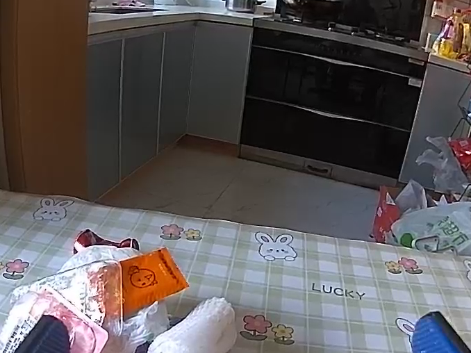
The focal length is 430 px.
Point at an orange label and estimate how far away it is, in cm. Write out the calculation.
Location: (151, 276)
Edges: (122, 290), (175, 263)
Apparent span = √((175 − 122)² + (290 − 263)²) = 59 px
True span ≈ 7.6 cm
Distance from the camera = focal length × true span ÷ apparent span = 430 × 7.6 ÷ 59 = 55.4 cm
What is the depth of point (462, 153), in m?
1.600
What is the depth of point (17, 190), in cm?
108.4
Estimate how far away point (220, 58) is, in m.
2.231
